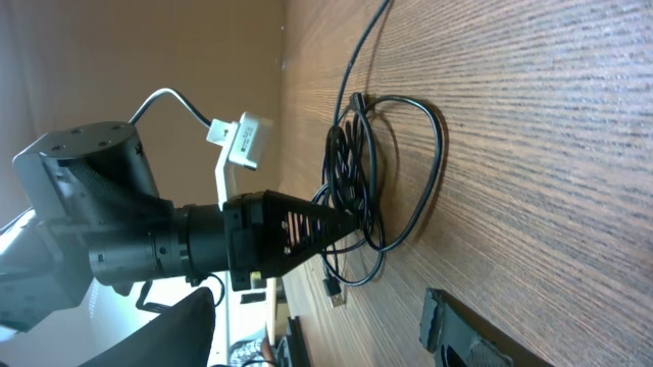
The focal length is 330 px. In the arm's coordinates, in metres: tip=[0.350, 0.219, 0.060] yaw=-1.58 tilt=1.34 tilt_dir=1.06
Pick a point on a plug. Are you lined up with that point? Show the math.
Plug: pixel (332, 284)
Where the gripper would land if lowered straight down: (528, 287)
Offset right in the picture ~ -0.224 m
Offset up in the picture ~ -0.051 m
Picture right, in the arm's axes = (cos(yaw), sin(yaw)) = (cos(-1.58), sin(-1.58)) = (-0.009, -1.000)
Picture up, in the arm's axes = (-sin(yaw), cos(yaw)) = (1.000, -0.009)
Move = offset right * picture right + offset up * picture up = -0.224 * (-0.009, -1.000) + (-0.051) * (1.000, -0.009) = (-0.049, 0.224) m
Goal = tip + move = (0.350, 0.219) + (-0.049, 0.224) = (0.301, 0.443) m
Distance to move = sqrt((-0.049)**2 + 0.224**2) = 0.229 m
Lined up (within 0.02 m)? 0.229 >= 0.02, so no
